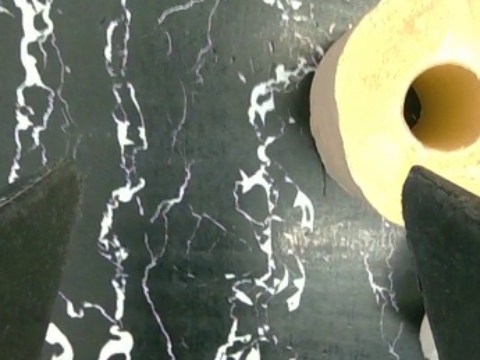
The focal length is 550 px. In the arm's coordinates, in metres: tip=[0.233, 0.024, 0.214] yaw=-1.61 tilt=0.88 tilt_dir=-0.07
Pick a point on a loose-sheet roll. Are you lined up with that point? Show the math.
Loose-sheet roll: at (451, 41)
Spot straight below the gripper: (233, 137)
Offset right in the picture ≈ 0.096 m
Offset up in the picture ≈ 0.049 m
Picture right, in the arm's axes = (cos(yaw), sin(yaw)) = (cos(-1.61), sin(-1.61)) = (-0.039, -0.999)
Picture up, in the arm's axes = (-sin(yaw), cos(yaw)) = (0.999, -0.039)
Move = offset right * picture right + offset up * picture up = 0.096 * (-0.039, -0.999) + 0.049 * (0.999, -0.039) = (0.045, -0.098) m
Goal = tip + move = (0.233, 0.024) + (0.045, -0.098) = (0.278, -0.074) m
Distance to move = sqrt(0.045^2 + (-0.098)^2) = 0.108 m
Lined up (within 0.02 m)? 0.108 >= 0.02, so no
